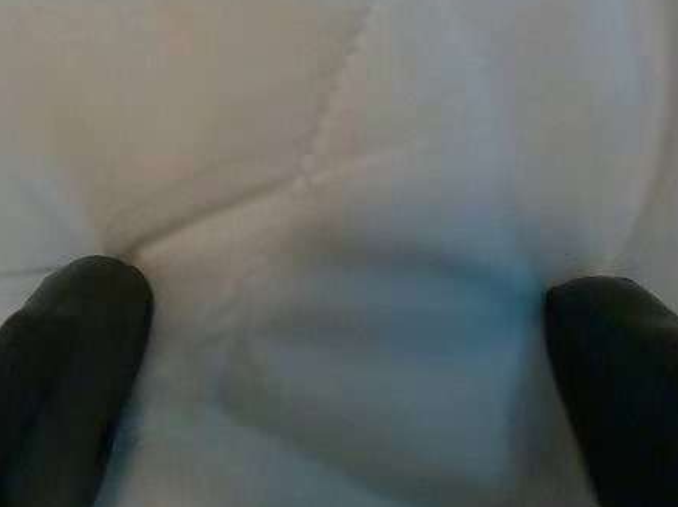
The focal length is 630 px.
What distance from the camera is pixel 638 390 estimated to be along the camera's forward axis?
0.075 meters

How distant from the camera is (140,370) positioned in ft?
0.319

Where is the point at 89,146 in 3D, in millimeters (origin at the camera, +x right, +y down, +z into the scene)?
(-37, -16, 92)

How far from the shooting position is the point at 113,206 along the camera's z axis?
96mm

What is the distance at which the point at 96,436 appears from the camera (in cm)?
7.7

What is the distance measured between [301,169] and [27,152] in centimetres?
4.2

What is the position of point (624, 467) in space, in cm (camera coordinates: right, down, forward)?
(3.3, 2.5, 7.7)

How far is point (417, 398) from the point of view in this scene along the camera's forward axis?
0.095m

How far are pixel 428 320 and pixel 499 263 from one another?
0.014 m

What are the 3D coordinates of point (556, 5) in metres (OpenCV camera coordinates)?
(0.033, -0.037, 0.095)

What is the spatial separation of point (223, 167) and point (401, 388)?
0.042 metres

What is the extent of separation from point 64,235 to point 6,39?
31 mm

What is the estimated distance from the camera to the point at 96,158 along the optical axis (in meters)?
0.092

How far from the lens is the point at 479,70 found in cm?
9.3

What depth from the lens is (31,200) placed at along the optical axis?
94 millimetres

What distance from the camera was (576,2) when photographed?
9.5cm

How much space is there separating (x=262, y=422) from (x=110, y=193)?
1.65 inches

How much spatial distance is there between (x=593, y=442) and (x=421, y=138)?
0.046 metres
